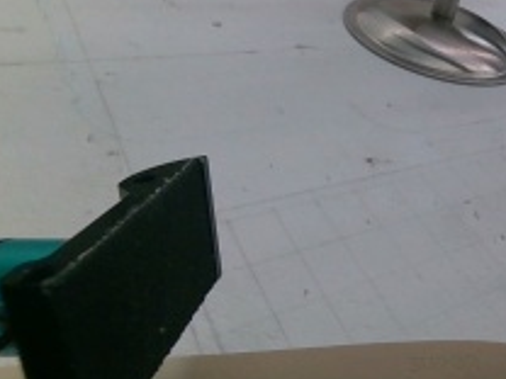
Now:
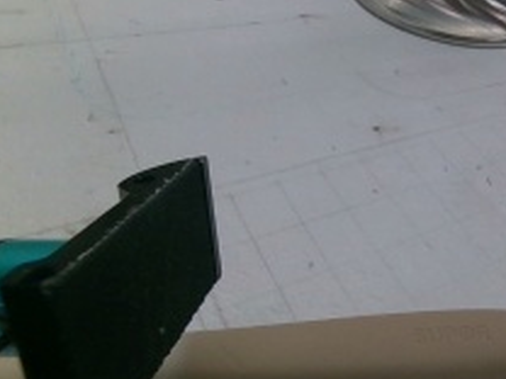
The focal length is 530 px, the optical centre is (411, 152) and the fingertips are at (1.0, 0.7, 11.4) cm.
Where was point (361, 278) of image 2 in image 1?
[354, 307]
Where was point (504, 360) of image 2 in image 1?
out of view
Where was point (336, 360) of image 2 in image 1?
out of view
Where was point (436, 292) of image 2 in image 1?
[426, 323]
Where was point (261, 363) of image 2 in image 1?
out of view
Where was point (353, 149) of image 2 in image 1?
[347, 179]
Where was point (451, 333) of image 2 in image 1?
[442, 363]
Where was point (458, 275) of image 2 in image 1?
[447, 307]
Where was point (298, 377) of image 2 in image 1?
out of view
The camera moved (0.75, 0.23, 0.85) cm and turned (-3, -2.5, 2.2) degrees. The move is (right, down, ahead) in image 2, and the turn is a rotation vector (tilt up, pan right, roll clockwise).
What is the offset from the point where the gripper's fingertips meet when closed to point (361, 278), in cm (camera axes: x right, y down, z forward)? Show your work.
In image 1: (354, 307)
Lens distortion: small
Corrected for the turn = (354, 307) rotated by (3, 2.5, -2.2) degrees = (383, 278)
Disparity in x = 383 − 361 = 22 px
Pixels from centre = 383 − 411 = -28 px
Depth = (focal length × move right − pixels from centre × move ahead) / disparity = (530 × 0.75 − (-28) × 0.85) / 22 = (397.5 − (-23.8)) / 22 = 421.3 / 22 = 19.2 cm
Right of the camera = (x − centre x) × depth / focal length = (361 − 411) × 19.2 / 530 = -1.8 cm
Down from the camera = (y − centre y) × depth / focal length = (278 − 152) × 19.2 / 530 = 4.6 cm
From the fingertips = (right, down, depth) − fingertips = (-1.8, 4.6, 19.2) − (1.0, 0.7, 11.4) = (-2.8, 3.9, 7.8) cm
Would closing now pinch that exact spot? no
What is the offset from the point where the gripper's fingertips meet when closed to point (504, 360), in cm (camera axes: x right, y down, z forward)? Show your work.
In image 1: out of view, so can't triangulate
Depth by eye ≈ 15.9 cm
Right of the camera = (x − centre x) × depth / focal length = (504 − 411) × 15.9 / 530 = 2.8 cm
Down from the camera = (y − centre y) × depth / focal length = (360 − 152) × 15.9 / 530 = 6.2 cm
From the fingertips = (right, down, depth) − fingertips = (2.8, 6.2, 15.9) − (1.0, 0.7, 11.4) = (1.8, 5.5, 4.5) cm
Would closing now pinch that exact spot? no
